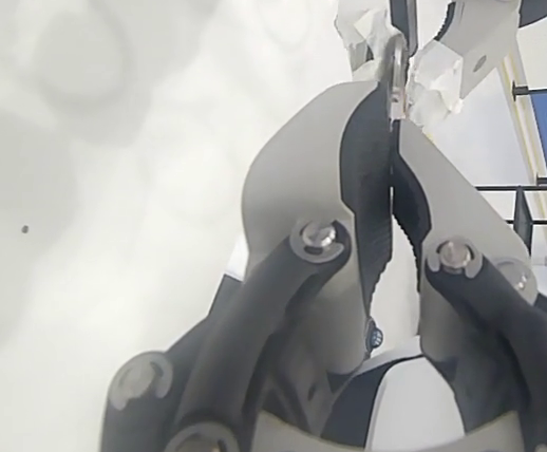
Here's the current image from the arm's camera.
Between pixel (193, 224) and pixel (511, 177), the more distant from the lens is pixel (511, 177).
The straight-line distance between pixel (274, 285) and pixel (302, 188) is 2.3 cm.
Of pixel (507, 114) and pixel (302, 188), nearest the camera position is pixel (302, 188).
The range from the camera to pixel (274, 285) is 8.6 cm.
The estimated distance from pixel (193, 224) to pixel (511, 177) is 412.0 cm.
